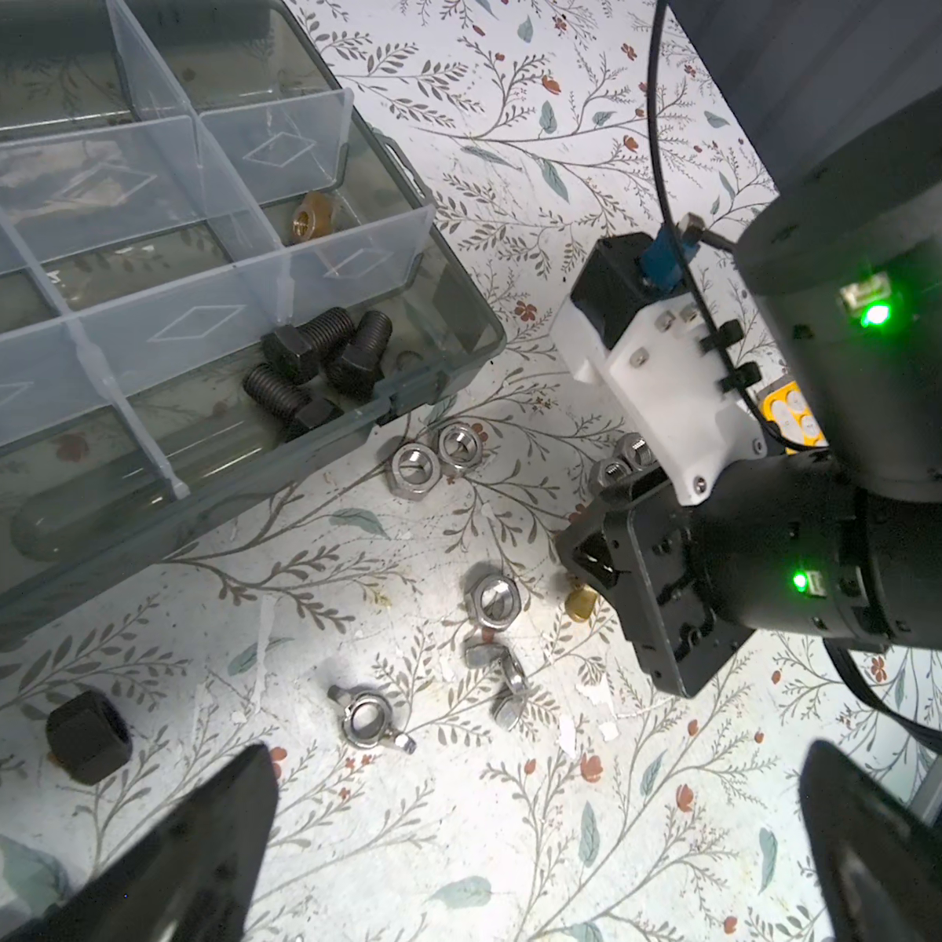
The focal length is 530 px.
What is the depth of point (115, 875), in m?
0.065
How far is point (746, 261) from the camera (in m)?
0.118
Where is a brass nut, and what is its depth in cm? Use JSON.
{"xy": [312, 217], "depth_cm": 26.0}
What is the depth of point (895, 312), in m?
0.096
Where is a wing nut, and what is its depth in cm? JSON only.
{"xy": [366, 717], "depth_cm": 22.1}
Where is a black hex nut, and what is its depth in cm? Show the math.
Position in the image: (88, 736)
Edges: (64, 702), (113, 773)
Apparent size = √((113 - 64)² + (773 - 702)²) = 86 px
Actual size ≈ 2.7 cm
Depth = focal length · actual size / apparent size = 530 · 2.7 / 86 = 16.6 cm
